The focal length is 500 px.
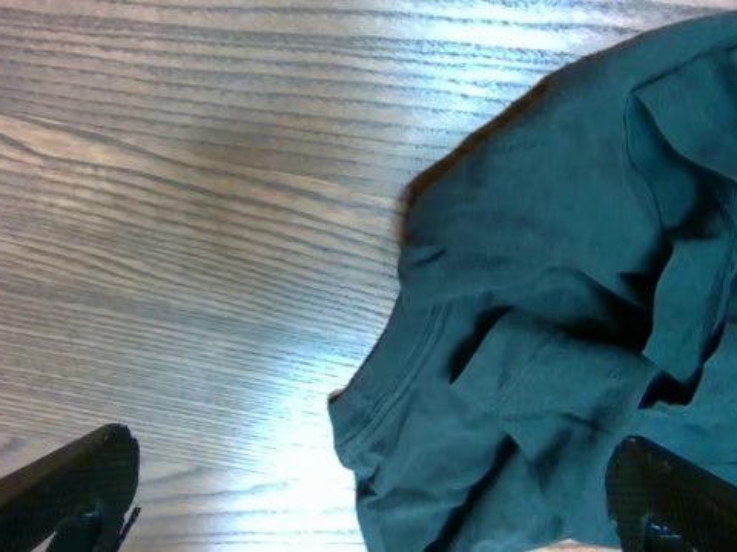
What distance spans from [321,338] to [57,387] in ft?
0.443

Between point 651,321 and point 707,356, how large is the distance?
0.027 metres

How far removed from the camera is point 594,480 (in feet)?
0.759

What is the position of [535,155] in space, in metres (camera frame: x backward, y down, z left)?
(-0.200, -0.049, -0.067)

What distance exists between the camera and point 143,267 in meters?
0.229

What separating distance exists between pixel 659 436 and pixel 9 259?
1.041 ft

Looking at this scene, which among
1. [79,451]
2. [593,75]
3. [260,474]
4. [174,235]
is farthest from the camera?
[260,474]

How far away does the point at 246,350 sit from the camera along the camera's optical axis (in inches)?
9.63

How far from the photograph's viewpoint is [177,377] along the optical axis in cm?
24.9

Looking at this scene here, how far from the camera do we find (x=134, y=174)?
215mm

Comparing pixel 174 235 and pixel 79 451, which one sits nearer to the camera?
pixel 79 451

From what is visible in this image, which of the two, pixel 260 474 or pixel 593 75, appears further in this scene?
pixel 260 474

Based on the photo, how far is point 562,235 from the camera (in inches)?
8.23

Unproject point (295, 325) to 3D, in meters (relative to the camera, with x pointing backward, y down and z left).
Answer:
(-0.241, 0.024, 0.035)

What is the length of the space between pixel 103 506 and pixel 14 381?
0.208 meters

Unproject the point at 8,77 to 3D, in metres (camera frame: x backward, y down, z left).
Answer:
(-0.201, -0.080, 0.144)

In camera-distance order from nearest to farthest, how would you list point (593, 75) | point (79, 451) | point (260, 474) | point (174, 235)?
point (79, 451) < point (593, 75) < point (174, 235) < point (260, 474)

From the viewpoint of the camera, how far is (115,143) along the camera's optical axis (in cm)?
21.0

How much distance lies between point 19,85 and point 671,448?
0.340 metres

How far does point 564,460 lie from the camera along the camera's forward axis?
0.236 metres

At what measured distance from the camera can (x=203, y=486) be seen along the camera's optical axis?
0.893 ft

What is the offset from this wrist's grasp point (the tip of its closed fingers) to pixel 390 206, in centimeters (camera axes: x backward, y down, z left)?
(-12.7, -6.5, -0.9)

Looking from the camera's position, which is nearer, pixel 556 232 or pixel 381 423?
pixel 556 232

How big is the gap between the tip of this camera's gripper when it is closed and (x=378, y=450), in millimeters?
171

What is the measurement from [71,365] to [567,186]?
0.804 feet

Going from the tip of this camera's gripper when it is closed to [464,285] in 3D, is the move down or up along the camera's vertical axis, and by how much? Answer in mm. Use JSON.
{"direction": "up", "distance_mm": 30}

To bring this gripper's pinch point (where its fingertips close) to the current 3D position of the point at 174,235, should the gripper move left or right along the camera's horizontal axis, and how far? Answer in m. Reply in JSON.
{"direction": "left", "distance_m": 0.088}
